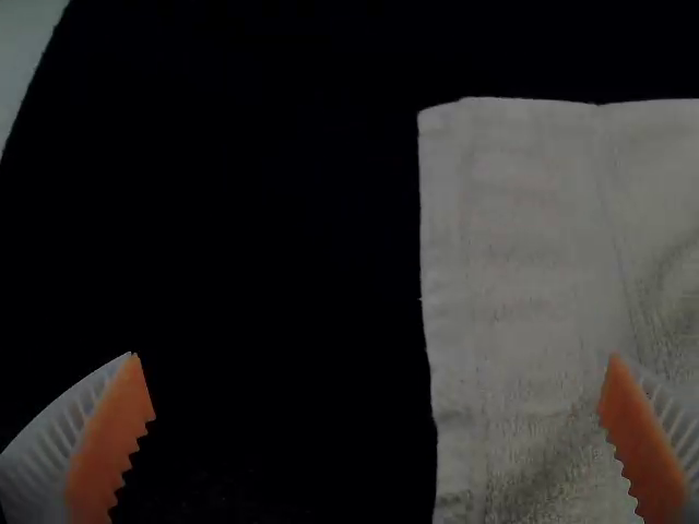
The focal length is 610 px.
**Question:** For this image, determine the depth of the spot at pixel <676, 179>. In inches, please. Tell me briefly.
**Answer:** From where the picture was taken, the spot at pixel <676, 179> is about 9.9 inches away.

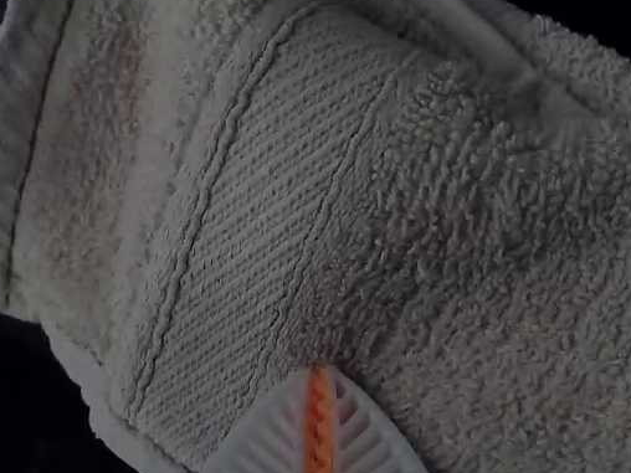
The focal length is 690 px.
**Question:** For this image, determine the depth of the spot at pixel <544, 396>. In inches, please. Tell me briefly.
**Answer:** From where the picture was taken, the spot at pixel <544, 396> is about 4.4 inches away.

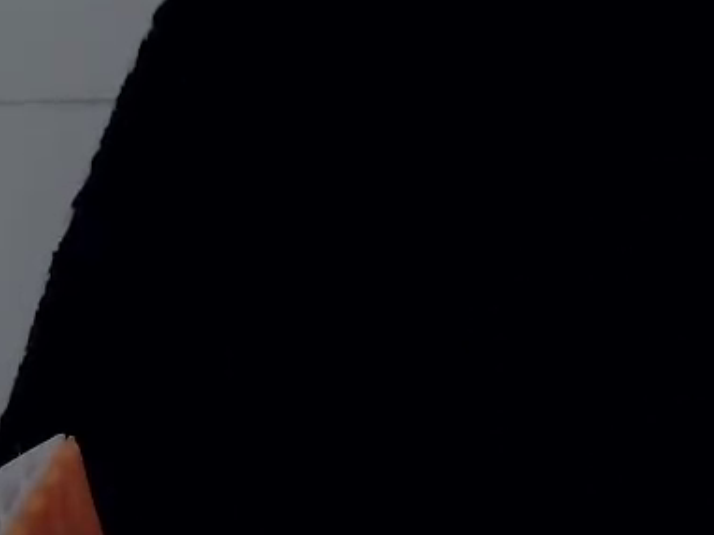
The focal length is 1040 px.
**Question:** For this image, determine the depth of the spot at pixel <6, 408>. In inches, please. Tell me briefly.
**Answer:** From where the picture was taken, the spot at pixel <6, 408> is about 10.8 inches away.

